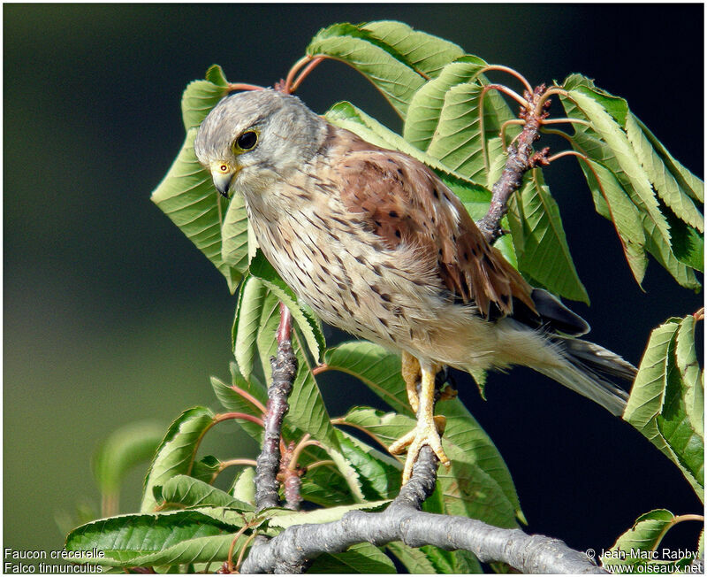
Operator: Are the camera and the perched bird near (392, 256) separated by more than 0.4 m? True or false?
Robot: True.
